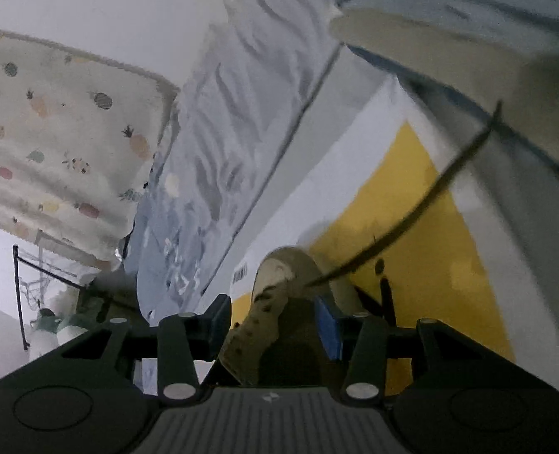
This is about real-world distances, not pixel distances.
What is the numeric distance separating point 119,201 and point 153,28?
2.785ft

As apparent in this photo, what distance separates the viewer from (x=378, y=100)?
10.44 inches

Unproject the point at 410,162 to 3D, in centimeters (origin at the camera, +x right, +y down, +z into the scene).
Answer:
(9.1, -4.4, 19.9)

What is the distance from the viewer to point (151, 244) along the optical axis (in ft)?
3.841

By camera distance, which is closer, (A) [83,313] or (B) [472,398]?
(B) [472,398]

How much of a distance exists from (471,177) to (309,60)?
53.3 cm

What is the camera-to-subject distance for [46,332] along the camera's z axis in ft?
4.052

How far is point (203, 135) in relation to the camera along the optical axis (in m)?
0.831

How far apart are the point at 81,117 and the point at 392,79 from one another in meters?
1.416

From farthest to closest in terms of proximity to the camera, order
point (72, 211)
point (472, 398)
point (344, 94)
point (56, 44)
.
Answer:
1. point (72, 211)
2. point (56, 44)
3. point (344, 94)
4. point (472, 398)

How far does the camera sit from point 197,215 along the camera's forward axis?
85.1 centimetres

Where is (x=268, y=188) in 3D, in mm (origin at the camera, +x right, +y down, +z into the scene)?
(-21, -69, 564)

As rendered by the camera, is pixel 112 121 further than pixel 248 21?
Yes

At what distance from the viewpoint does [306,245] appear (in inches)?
13.03

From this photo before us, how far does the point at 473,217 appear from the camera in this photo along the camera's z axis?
13.7cm

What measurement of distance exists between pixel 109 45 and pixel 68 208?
2.857ft

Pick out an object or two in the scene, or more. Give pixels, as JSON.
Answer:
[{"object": "loose brown lace", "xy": [427, 203]}]

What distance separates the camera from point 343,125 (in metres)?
0.374
